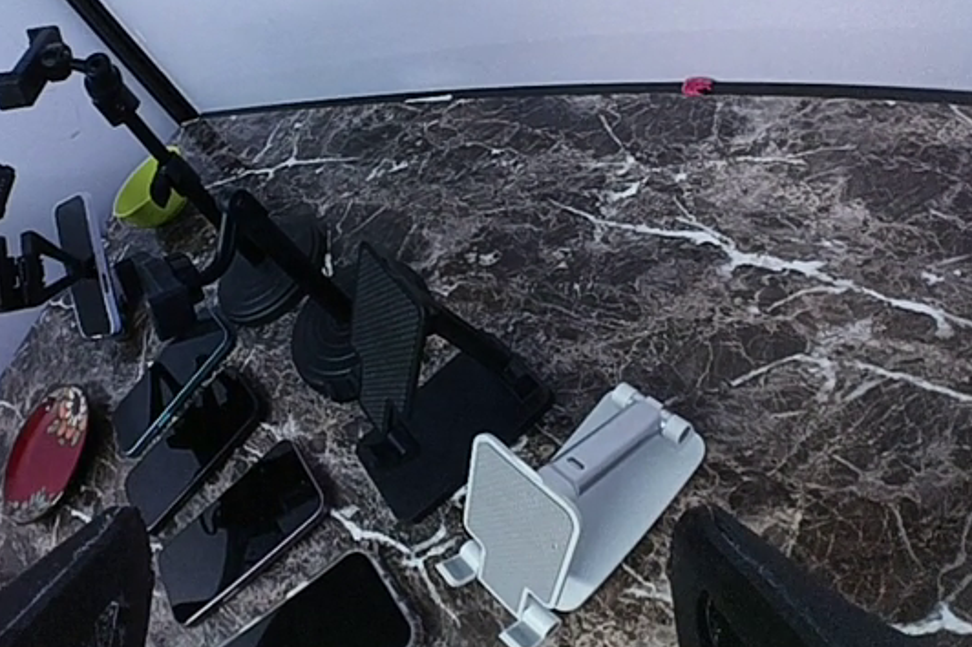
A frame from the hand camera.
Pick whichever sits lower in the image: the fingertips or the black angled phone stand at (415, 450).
The fingertips are lower in the image.
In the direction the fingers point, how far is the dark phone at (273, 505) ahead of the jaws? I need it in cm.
Something like 20.1 centimeters.
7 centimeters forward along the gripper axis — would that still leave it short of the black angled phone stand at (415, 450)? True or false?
True
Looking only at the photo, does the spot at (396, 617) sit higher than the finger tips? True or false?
False.
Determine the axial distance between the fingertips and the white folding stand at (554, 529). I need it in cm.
About 9.0 centimeters along the axis.
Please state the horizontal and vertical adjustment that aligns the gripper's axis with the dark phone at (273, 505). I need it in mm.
The sideways and vertical offset from the gripper's axis to the dark phone at (273, 505) is 90 millimeters to the left and 235 millimeters down.
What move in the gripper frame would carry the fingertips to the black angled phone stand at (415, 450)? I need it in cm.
Move the gripper 0.2 centimeters to the right, 14.1 centimeters down and 16.3 centimeters forward.
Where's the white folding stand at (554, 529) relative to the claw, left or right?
Easy: right.
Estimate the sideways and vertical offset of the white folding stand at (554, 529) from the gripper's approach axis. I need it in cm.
To center the white folding stand at (554, 529) on the tool axis, the gripper moves 5.7 centimeters to the right and 11.5 centimeters down.
